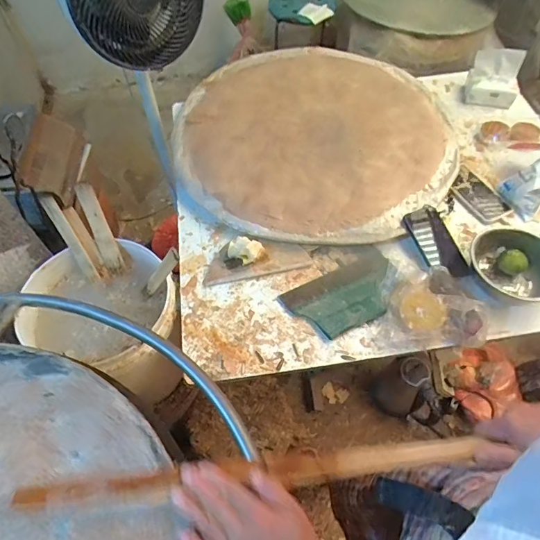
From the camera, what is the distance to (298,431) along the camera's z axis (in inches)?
50.25

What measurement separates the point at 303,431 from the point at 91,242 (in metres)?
0.86

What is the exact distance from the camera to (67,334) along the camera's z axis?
78.2 cm

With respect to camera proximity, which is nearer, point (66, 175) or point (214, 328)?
point (214, 328)

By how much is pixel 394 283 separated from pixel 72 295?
65.6cm

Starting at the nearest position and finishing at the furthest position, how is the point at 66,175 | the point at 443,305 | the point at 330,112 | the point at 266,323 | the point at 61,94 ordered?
1. the point at 443,305
2. the point at 266,323
3. the point at 330,112
4. the point at 66,175
5. the point at 61,94

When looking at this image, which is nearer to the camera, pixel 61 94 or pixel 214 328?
pixel 214 328

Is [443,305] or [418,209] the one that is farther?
[418,209]

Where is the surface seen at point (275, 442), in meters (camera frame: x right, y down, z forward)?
(0.015, 0.439, 1.036)

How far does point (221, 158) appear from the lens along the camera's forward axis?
942mm

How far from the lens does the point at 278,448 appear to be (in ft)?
3.37

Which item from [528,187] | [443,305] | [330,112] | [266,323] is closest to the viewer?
[443,305]

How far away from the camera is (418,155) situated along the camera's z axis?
3.024 ft

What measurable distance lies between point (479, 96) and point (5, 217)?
1.18m

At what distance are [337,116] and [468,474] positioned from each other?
2.693 feet

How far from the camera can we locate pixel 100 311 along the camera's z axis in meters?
0.59

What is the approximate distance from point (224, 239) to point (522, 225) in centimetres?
63.5

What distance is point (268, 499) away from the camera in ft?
1.32

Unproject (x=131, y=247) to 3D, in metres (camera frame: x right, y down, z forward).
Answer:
(-0.289, -0.047, 0.849)

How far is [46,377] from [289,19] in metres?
2.16

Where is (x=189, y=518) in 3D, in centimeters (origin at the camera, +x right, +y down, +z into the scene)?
(-8.0, 24.7, 40.4)

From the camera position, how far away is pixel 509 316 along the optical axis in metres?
0.75

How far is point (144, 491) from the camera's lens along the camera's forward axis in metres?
0.42
